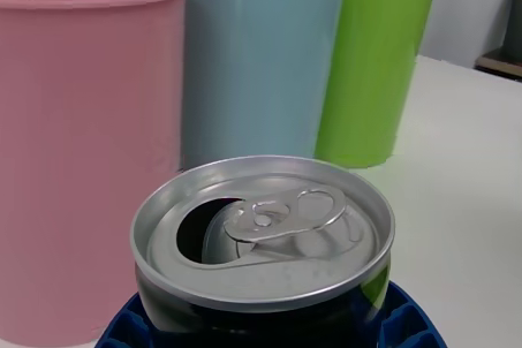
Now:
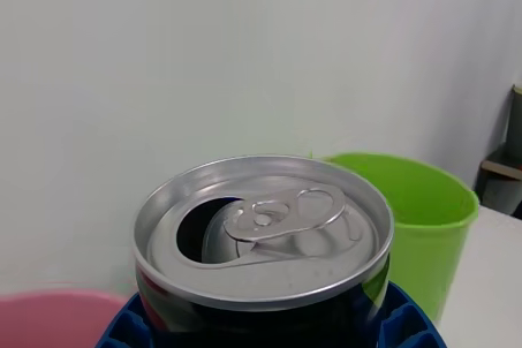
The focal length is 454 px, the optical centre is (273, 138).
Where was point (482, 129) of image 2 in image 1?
[479, 22]
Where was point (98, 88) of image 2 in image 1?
out of view
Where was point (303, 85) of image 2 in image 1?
out of view
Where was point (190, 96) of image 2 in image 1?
out of view
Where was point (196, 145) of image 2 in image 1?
out of view
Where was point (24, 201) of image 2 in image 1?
out of view
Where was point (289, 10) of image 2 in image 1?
out of view
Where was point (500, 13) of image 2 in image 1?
out of view
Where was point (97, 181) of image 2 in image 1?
out of view
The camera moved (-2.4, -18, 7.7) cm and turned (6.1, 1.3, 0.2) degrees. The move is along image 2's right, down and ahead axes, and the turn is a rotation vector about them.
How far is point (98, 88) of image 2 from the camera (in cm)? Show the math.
Same point in image 1: out of view, so can't triangulate
Depth ≈ 35.1 cm
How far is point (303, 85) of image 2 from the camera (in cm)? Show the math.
Same point in image 1: out of view, so can't triangulate
Depth ≈ 56.0 cm
